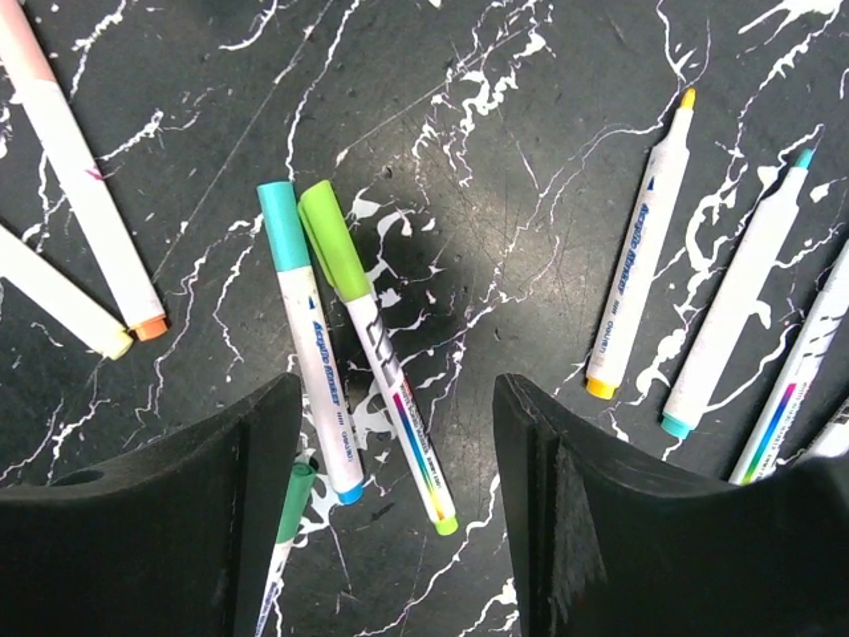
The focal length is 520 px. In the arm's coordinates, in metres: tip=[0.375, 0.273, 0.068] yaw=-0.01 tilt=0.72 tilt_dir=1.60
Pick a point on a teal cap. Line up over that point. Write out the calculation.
Teal cap: pixel (279, 205)
Where the gripper would land: (403, 346)
Offset right in the picture ≈ -0.043 m
Offset up in the picture ≈ 0.052 m
Picture right, in the arm's axes = (cos(yaw), sin(yaw)) = (cos(-0.01), sin(-0.01)) = (1.000, -0.010)
Picture up, in the arm's axes = (-sin(yaw), cos(yaw)) = (0.010, 1.000)
Move = offset right × picture right + offset up × picture up = -0.043 × (1.000, -0.010) + 0.052 × (0.010, 1.000) = (-0.042, 0.052) m
Target = tip + move = (0.375, 0.273) + (-0.042, 0.052) = (0.333, 0.325) m
Distance to move = √((-0.042)² + 0.052²) = 0.067 m
Lined up before moving (within 0.02 m)? 0.067 ≥ 0.02, so no
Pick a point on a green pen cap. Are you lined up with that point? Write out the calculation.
Green pen cap: pixel (323, 219)
Where the gripper would land: (403, 346)
Offset right in the picture ≈ -0.027 m
Offset up in the picture ≈ 0.047 m
Picture right, in the arm's axes = (cos(yaw), sin(yaw)) = (cos(-0.01), sin(-0.01)) = (1.000, -0.010)
Picture up, in the arm's axes = (-sin(yaw), cos(yaw)) = (0.010, 1.000)
Move = offset right × picture right + offset up × picture up = -0.027 × (1.000, -0.010) + 0.047 × (0.010, 1.000) = (-0.027, 0.047) m
Target = tip + move = (0.375, 0.273) + (-0.027, 0.047) = (0.348, 0.320) m
Distance to move = √((-0.027)² + 0.047²) = 0.054 m
Lined up (within 0.02 m)? 0.054 ≥ 0.02, so no
